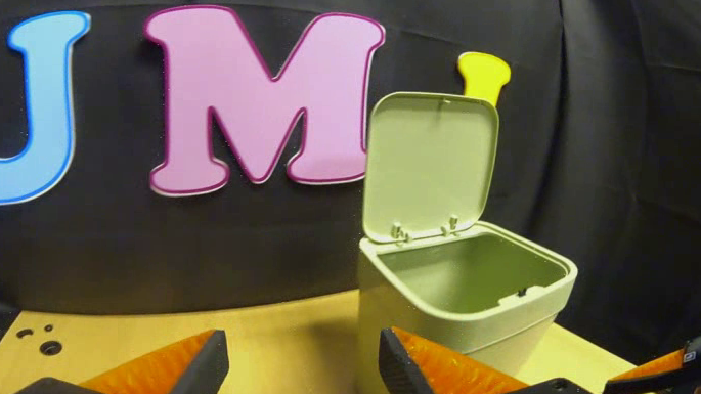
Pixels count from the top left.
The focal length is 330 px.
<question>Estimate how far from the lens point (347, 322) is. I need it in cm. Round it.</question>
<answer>59 cm, roughly.</answer>
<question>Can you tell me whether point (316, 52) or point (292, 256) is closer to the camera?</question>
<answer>Point (316, 52), by the look of it.</answer>
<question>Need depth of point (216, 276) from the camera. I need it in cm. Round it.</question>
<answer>51 cm.</answer>
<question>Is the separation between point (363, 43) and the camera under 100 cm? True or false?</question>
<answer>true</answer>
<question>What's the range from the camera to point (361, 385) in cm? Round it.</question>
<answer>Looks like 40 cm.</answer>
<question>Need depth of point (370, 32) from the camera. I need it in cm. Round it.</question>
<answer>About 46 cm.</answer>
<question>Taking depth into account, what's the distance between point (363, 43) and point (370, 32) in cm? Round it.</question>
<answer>About 3 cm.</answer>
